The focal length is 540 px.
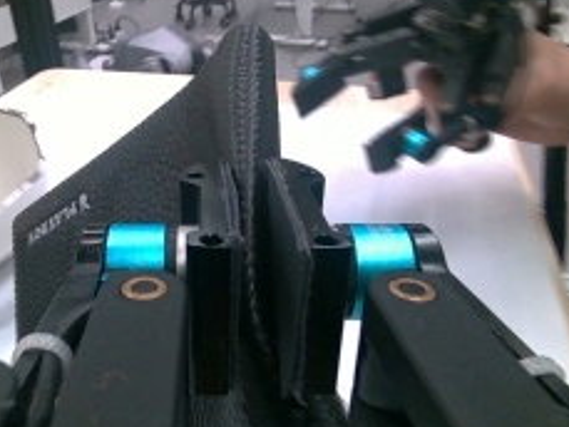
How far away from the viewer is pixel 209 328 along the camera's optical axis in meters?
0.085

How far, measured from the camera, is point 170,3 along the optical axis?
3.434m

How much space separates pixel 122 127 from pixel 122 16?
2.921 metres

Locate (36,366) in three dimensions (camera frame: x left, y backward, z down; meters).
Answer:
(0.030, -0.062, 0.019)

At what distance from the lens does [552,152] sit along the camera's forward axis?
0.474 metres

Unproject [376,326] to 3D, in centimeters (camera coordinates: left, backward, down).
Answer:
(-1.2, -7.5, 1.5)

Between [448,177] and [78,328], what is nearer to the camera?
[78,328]

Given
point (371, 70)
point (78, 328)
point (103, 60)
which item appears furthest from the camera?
point (103, 60)

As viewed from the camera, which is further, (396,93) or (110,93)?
(110,93)

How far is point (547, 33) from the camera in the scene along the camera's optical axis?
1.283 ft

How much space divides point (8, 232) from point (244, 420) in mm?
247

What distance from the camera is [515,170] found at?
0.482 m

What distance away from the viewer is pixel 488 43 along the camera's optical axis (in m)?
0.338

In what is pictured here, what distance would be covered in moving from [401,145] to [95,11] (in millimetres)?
3350

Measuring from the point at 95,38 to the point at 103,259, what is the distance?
2.949 meters

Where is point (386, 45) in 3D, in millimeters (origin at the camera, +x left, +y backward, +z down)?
(-65, -364, -110)

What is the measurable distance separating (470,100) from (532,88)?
0.065 meters

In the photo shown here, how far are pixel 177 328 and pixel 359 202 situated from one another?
374 millimetres

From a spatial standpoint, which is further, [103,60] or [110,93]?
[103,60]

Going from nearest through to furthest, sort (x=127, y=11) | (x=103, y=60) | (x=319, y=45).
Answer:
(x=103, y=60), (x=319, y=45), (x=127, y=11)

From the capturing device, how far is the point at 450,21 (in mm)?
344

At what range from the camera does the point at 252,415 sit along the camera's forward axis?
0.104 meters

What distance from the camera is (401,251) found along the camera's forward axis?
3.56 inches
